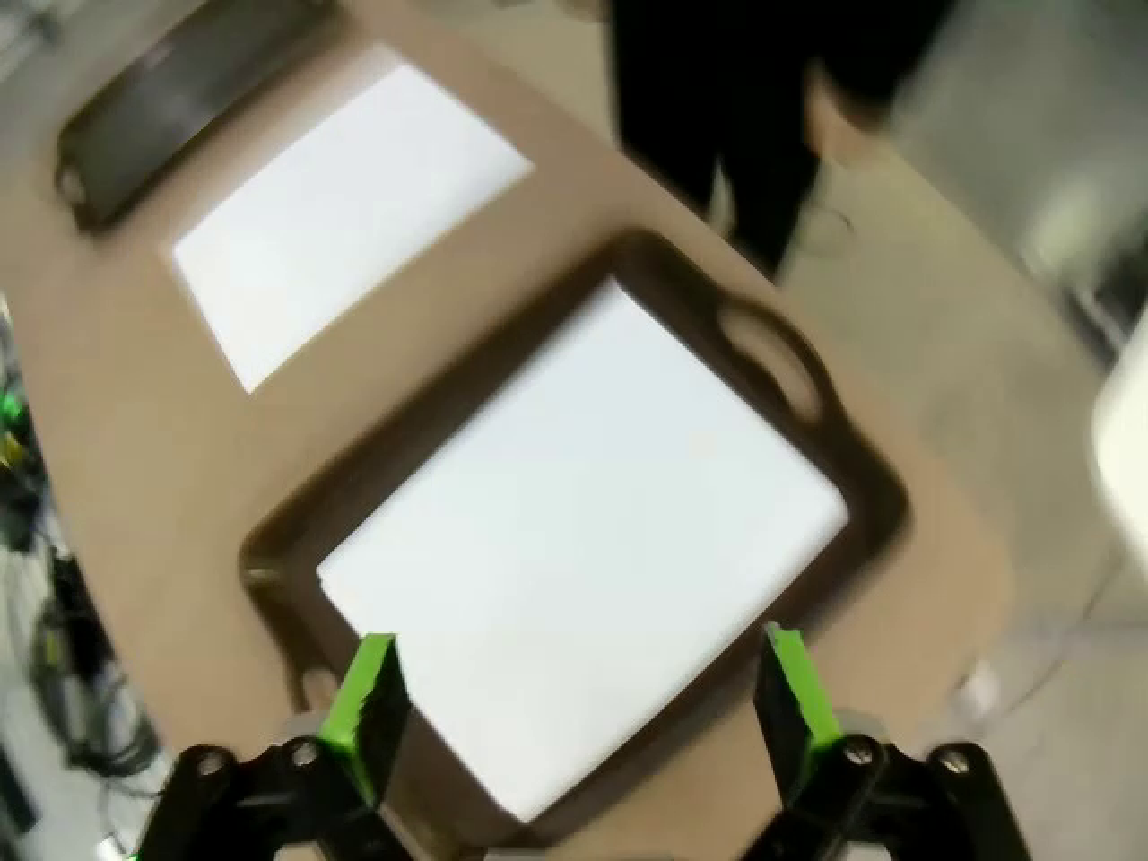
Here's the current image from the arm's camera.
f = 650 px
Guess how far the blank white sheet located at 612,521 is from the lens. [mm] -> 433 millimetres
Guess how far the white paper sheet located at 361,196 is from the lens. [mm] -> 519 millimetres
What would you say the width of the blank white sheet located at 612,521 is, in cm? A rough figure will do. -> 31 centimetres
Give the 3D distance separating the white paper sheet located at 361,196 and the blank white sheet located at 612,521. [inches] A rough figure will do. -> 14 inches
